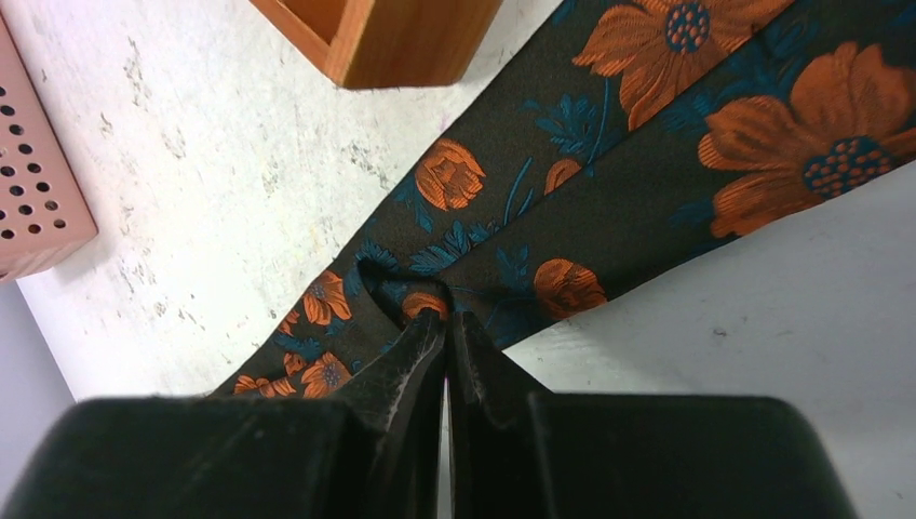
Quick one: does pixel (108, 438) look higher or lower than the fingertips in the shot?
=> Pixel (108, 438) is lower in the shot.
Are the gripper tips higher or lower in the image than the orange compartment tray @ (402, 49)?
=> In the image, the gripper tips appear lower than the orange compartment tray @ (402, 49).
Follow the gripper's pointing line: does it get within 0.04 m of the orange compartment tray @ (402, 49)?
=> no
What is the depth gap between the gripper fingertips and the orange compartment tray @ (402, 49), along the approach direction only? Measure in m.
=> About 0.029 m, forward only.
